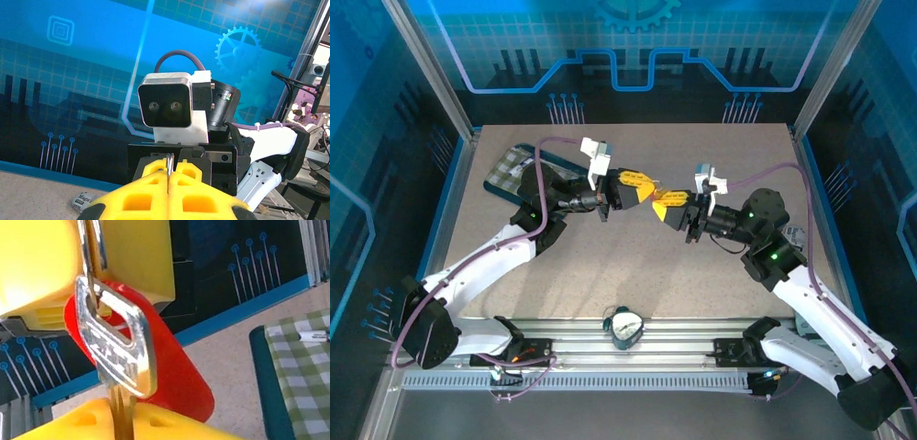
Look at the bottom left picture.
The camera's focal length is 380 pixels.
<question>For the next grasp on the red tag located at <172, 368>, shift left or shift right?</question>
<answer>right</answer>
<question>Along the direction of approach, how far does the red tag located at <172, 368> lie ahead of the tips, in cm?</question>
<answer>0.7</answer>
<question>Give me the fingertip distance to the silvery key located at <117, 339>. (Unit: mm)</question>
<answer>31</answer>
